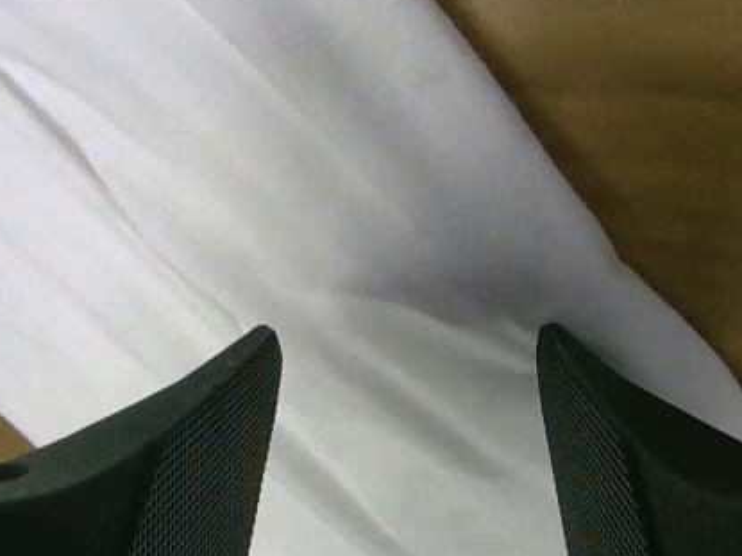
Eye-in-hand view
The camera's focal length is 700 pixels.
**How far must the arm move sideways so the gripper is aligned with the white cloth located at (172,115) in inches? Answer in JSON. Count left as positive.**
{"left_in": 2.1}

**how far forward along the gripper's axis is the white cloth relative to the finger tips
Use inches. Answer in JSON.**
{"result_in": 1.8}

